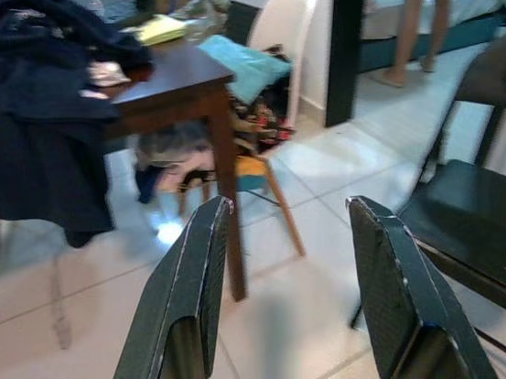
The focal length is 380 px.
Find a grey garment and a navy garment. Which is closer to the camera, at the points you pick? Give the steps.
Grey garment: pixel (170, 146), depth: about 95.9 cm
Navy garment: pixel (38, 132), depth: about 55.7 cm
Comparison: 55.7 < 95.9
Closer to the camera: navy garment
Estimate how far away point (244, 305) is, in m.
1.15
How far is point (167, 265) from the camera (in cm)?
8.0
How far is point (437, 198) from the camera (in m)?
0.90
